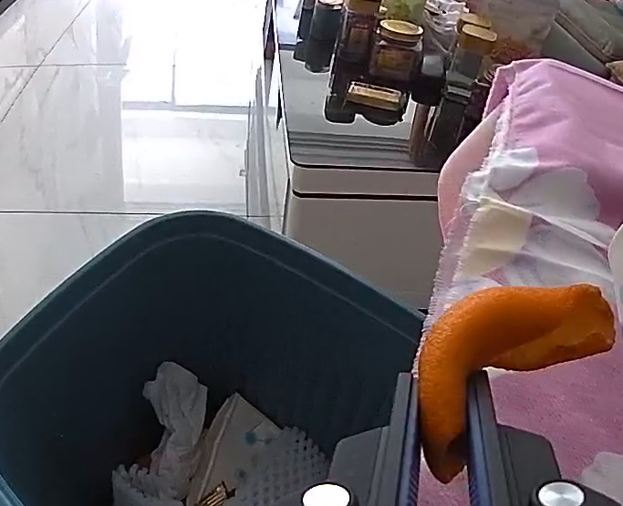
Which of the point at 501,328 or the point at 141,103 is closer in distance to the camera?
the point at 501,328

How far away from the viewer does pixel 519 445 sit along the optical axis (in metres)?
0.092

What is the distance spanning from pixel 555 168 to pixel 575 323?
0.170 meters

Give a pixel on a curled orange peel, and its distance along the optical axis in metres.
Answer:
(505, 339), 0.121 metres

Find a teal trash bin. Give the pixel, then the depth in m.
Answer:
[213,316], 0.318 m

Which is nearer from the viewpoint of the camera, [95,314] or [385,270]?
[95,314]

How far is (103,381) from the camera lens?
0.265 m

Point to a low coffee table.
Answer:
(359, 116)

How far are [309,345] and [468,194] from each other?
116mm

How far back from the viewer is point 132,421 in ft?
0.966

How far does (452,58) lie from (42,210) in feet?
3.336

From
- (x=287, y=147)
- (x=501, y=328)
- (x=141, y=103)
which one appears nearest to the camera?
(x=501, y=328)

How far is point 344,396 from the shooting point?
0.299 meters

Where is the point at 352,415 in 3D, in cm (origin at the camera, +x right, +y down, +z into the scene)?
(2.0, 8.9, 30.0)

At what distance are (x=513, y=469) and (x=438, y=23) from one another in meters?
1.074

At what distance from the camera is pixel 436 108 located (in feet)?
3.324

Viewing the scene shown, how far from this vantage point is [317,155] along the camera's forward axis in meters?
0.859

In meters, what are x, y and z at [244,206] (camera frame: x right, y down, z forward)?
(-0.167, -0.114, 1.392)

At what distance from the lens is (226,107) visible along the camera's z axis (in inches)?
67.93

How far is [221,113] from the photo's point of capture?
66.67 inches
